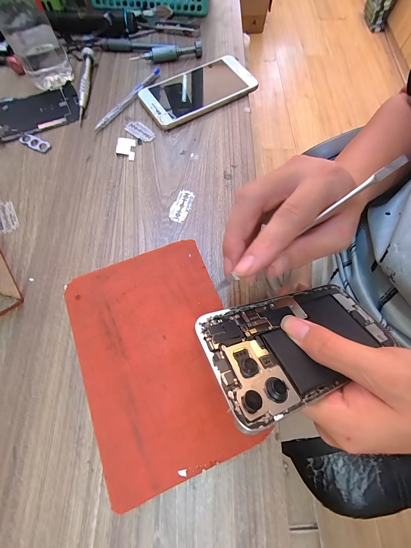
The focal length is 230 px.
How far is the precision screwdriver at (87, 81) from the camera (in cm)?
31.9
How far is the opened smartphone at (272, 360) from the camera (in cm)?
17.5
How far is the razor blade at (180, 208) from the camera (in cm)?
25.9
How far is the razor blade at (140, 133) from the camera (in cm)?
29.6
